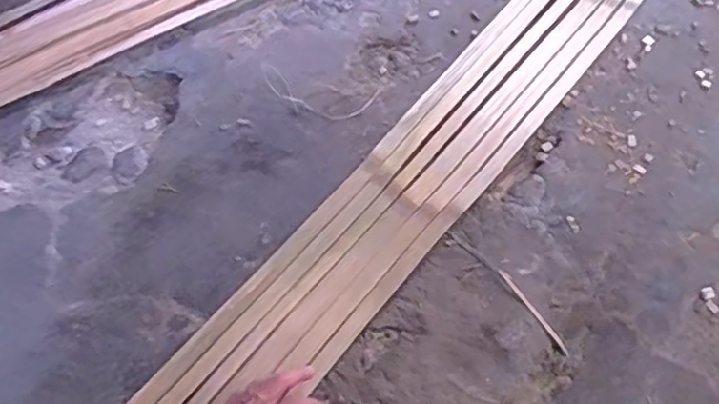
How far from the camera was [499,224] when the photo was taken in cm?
73.1

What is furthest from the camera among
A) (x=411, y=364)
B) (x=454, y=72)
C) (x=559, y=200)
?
(x=454, y=72)

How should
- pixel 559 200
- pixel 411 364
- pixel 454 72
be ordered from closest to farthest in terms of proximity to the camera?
pixel 411 364 < pixel 559 200 < pixel 454 72

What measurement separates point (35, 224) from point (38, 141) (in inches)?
4.91

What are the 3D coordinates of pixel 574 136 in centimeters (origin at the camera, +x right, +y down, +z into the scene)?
(27.5, -8.3, 78.1)

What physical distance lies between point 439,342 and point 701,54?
1.786 ft

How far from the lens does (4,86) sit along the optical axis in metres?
0.836

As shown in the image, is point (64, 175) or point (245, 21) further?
point (245, 21)

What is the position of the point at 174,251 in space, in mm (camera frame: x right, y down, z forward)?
(-213, 58, 733)

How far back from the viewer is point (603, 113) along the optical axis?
2.604ft

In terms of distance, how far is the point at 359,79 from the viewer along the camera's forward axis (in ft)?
2.760

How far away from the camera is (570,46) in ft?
2.796

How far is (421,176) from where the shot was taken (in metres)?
0.757

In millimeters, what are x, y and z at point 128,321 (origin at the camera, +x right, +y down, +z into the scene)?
(-252, 132, 694)

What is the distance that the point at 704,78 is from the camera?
2.654 feet

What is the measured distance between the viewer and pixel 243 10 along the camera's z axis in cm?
90.5

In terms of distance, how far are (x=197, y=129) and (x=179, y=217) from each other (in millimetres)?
126

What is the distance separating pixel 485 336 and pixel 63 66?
65.3cm

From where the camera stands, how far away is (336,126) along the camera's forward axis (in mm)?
810

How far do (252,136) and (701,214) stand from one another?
554 mm

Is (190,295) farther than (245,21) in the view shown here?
No

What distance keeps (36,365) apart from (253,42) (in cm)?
48.2
